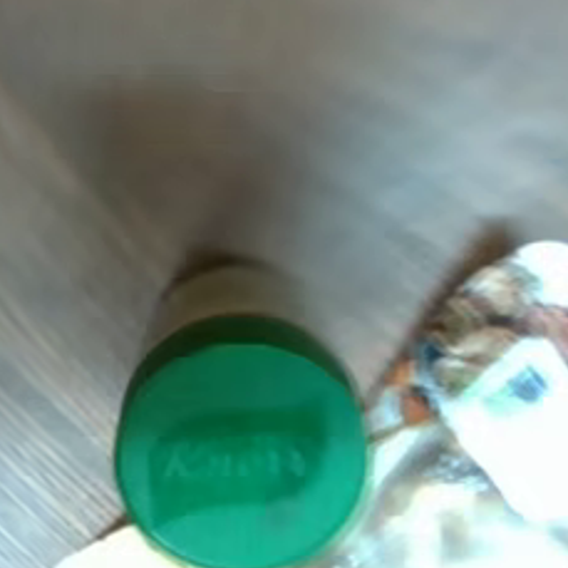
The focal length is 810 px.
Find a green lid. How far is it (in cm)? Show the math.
Position in the image: (239, 437)
Opposite edges: (117, 445), (365, 445)
Span in the image = 365 - 117 = 248 px
Actual span ~ 6.2 cm
Depth = focal length * actual span / span in the image = 810 * 6.2 / 248 = 20.2 cm
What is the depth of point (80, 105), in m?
0.264
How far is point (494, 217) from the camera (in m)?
0.272
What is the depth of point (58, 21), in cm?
25.7
